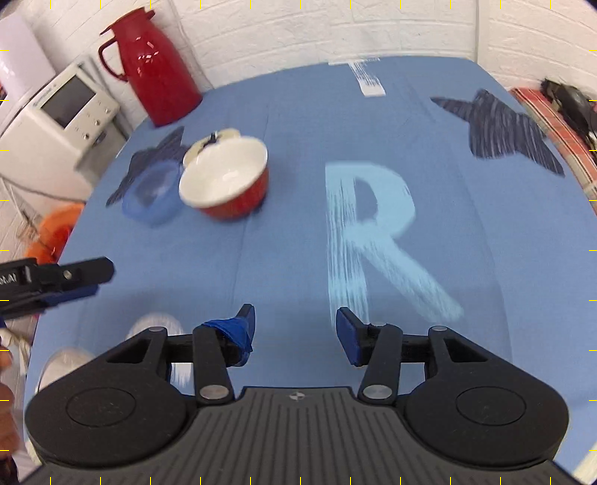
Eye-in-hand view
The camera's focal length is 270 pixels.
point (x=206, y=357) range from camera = 7.2 cm
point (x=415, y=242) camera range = 25.0 cm
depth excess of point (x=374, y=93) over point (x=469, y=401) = 37.1 cm
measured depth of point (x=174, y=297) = 28.3 cm
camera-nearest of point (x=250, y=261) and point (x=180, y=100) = point (x=250, y=261)
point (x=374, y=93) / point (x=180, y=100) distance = 42.0 cm
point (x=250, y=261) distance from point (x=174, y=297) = 9.7 cm
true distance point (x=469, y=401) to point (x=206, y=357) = 7.0 cm
